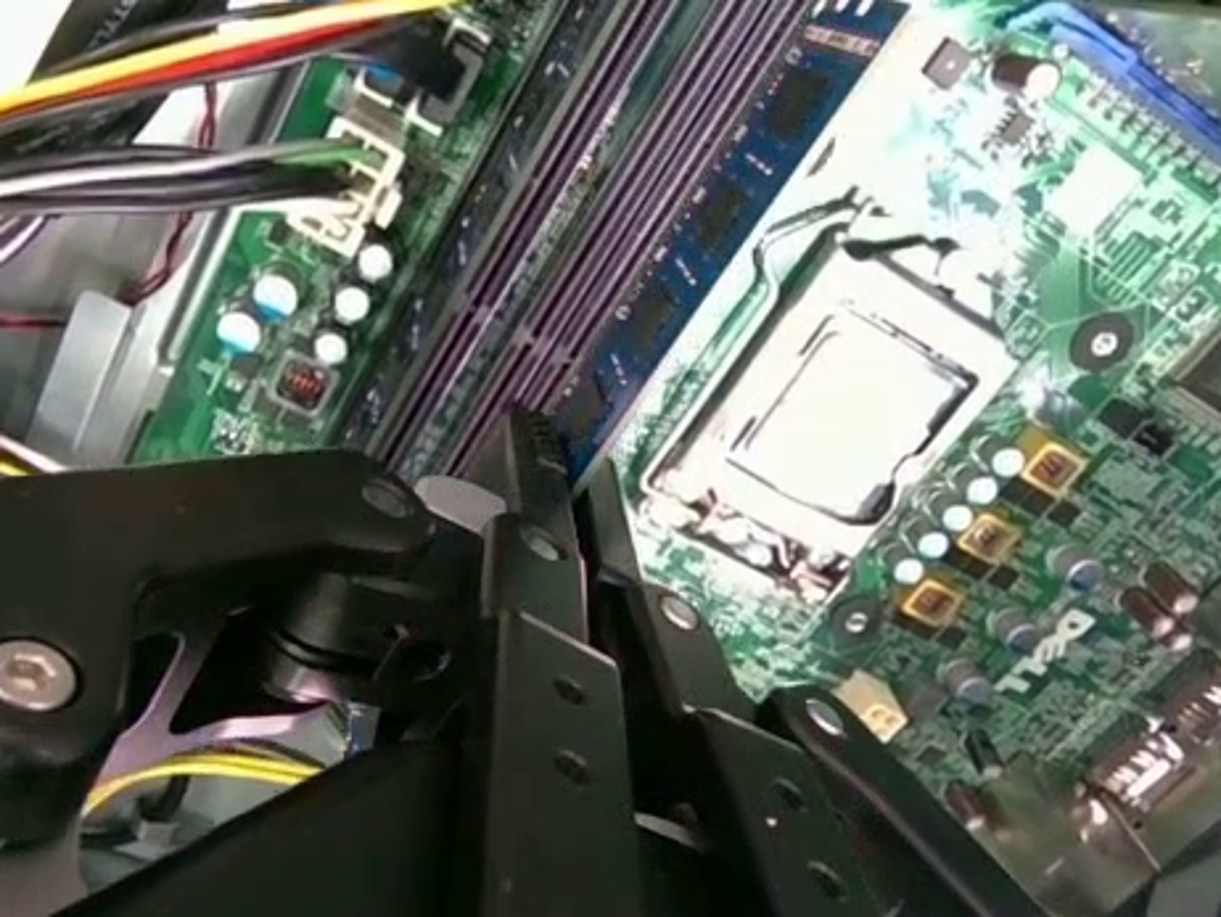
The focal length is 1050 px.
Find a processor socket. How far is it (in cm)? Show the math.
Position in the image: (857, 381)
Opposite edges: (727, 552), (931, 289)
Apparent span = sqrt((931 - 727)^2 + (552 - 289)^2) = 333 px
Physical span: about 6.4 cm
Distance = focal length * physical span / apparent span = 1050 * 6.4 / 333 = 20.2 cm
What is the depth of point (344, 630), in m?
0.111
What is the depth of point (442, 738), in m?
0.100
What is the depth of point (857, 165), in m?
0.182
